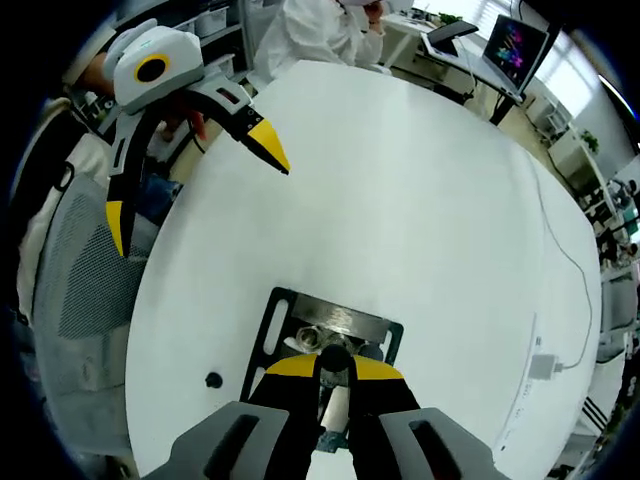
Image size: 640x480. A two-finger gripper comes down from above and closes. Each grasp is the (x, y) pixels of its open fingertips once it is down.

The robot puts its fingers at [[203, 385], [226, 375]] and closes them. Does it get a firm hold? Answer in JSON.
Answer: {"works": true}

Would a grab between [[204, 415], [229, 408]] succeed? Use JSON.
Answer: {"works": false, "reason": "misses"}

